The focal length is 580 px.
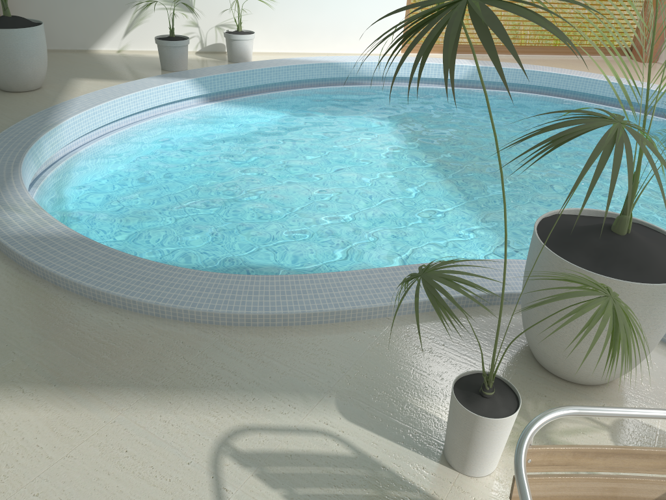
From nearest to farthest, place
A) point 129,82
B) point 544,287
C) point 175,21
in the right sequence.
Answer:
point 544,287, point 129,82, point 175,21

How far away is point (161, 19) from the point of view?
7.74m

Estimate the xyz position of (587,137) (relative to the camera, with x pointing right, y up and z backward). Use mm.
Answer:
(2934, 1300, -6645)

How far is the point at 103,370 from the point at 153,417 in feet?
1.27

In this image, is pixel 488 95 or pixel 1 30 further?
pixel 488 95

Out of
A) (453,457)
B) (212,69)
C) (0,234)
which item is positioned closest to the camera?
(453,457)

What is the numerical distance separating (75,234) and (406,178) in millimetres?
2930

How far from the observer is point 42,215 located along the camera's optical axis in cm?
356

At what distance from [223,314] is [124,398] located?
0.62 m

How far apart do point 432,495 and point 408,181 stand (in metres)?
3.48

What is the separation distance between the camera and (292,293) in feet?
9.80

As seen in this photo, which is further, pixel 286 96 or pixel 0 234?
pixel 286 96

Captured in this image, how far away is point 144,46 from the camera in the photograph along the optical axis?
310 inches

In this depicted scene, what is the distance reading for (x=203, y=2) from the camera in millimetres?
7758

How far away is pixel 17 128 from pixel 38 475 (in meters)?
3.69

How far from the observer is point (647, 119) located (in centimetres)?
742

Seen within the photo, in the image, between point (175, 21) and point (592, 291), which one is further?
point (175, 21)

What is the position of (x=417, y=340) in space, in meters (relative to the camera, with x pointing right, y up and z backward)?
(0.42, -0.45, -2.84)

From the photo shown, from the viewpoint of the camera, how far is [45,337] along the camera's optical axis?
2.70m

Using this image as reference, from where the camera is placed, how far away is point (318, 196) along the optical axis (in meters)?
4.82

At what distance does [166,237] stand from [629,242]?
2948 millimetres

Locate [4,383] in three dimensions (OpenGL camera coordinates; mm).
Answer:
(-1385, -564, -2434)

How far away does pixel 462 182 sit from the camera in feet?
17.3
